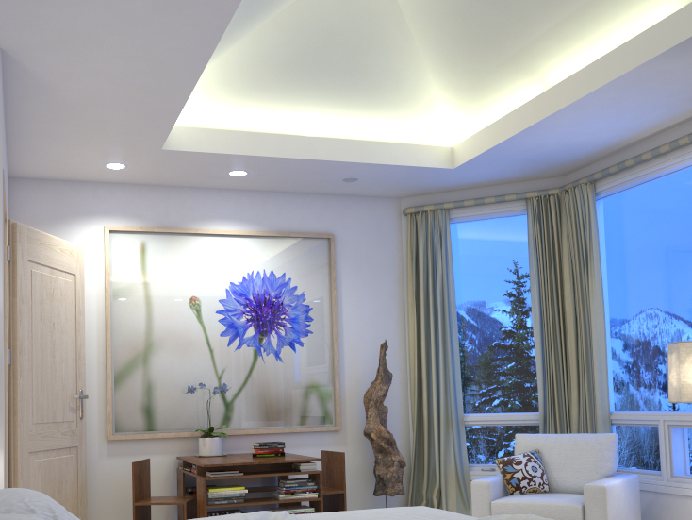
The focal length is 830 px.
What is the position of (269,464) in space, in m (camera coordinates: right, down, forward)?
(-0.48, 1.28, 5.13)

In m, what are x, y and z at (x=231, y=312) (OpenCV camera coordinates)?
(-0.82, 0.38, 5.92)

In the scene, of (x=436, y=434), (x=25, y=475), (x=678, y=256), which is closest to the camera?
(x=25, y=475)

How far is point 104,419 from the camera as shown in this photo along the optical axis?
18.0ft

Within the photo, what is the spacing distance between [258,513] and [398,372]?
138 inches

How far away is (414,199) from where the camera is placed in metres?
6.55

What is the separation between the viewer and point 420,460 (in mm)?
6195

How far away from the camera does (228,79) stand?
5.14 m

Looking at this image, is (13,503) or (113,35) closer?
(13,503)

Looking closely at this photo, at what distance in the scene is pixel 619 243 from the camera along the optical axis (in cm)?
568

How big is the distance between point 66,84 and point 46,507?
7.59 feet

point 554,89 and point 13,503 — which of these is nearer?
point 13,503

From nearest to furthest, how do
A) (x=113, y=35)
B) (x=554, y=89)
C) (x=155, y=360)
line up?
(x=113, y=35), (x=554, y=89), (x=155, y=360)

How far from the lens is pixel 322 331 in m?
6.15

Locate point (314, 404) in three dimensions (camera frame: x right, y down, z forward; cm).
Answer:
(-23, 105, 603)

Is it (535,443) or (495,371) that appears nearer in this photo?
(535,443)

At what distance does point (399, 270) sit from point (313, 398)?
1212mm

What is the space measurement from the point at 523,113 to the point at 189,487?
320cm

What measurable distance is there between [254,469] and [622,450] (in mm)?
2396

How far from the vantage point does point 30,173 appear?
5452 millimetres

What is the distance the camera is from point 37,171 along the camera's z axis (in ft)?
17.8

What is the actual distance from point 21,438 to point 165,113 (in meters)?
1.95

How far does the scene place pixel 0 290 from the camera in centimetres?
343
